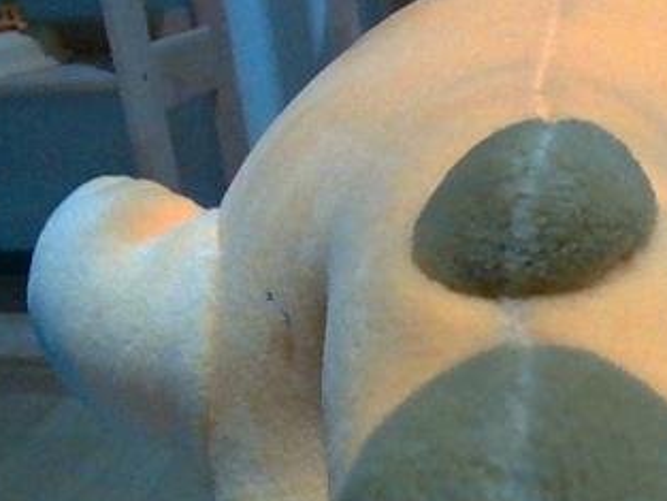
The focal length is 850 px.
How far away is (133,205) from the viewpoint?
0.165m

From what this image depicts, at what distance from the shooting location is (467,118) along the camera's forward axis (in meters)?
0.092

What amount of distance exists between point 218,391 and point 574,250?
0.077 meters

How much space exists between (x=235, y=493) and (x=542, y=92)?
0.236 feet

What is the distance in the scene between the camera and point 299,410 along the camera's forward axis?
0.392 ft

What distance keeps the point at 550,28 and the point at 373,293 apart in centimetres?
6.4

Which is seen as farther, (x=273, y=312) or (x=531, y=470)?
(x=273, y=312)

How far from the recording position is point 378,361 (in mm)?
71

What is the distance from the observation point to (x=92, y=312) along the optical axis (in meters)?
0.150

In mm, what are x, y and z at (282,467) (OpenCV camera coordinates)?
(-7, 30, 121)

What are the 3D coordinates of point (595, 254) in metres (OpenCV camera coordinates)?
(0.021, 0.000, 0.065)

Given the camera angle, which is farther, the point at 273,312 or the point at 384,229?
the point at 273,312

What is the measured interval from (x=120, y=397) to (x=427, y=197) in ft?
0.278

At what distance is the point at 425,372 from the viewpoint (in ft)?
0.220

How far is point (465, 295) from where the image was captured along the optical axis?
0.222ft

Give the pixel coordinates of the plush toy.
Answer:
(561, 361)

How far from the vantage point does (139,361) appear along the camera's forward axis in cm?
14.1
